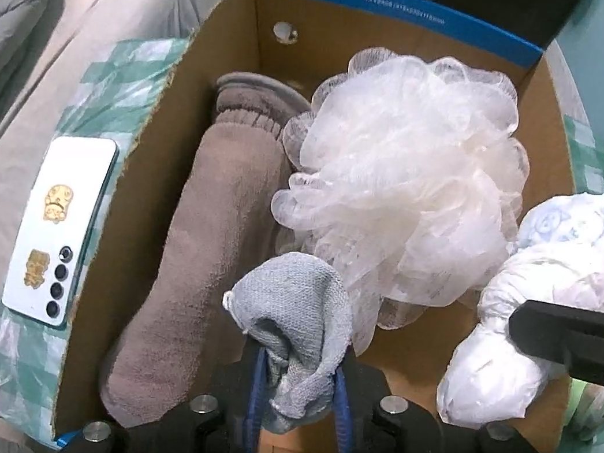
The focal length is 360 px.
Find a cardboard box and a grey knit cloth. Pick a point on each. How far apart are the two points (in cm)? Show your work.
Cardboard box: at (337, 18), depth ≈ 22.6 cm
Grey knit cloth: at (292, 305), depth ≈ 10.5 cm
Offset in the image plane ≈ 19.0 cm
Depth offset = 22.6 - 10.5 = 12.1 cm
Distance = √(offset in the image plane² + depth offset²) = √(19.0² + 12.1²) = 22.5 cm
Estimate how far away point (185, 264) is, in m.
0.16
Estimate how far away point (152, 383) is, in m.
0.15
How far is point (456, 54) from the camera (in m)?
0.22
